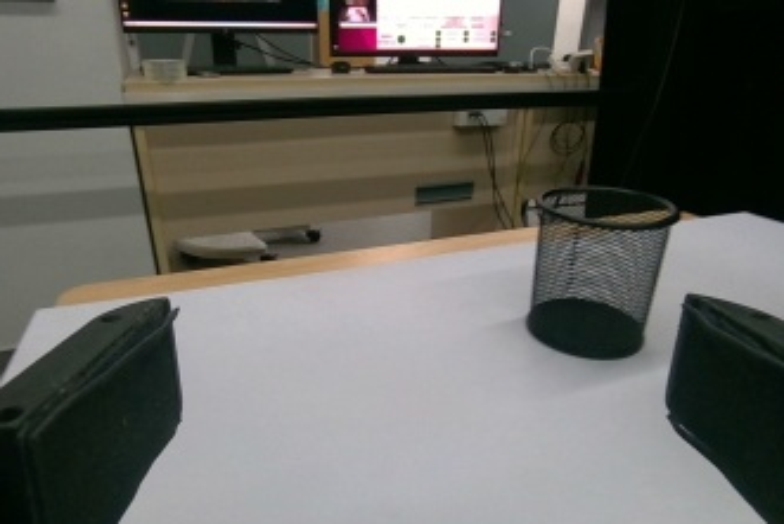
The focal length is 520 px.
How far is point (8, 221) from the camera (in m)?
1.259
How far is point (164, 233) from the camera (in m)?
1.435
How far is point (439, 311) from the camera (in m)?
0.412
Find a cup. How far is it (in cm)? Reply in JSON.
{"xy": [602, 224], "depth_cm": 31.1}
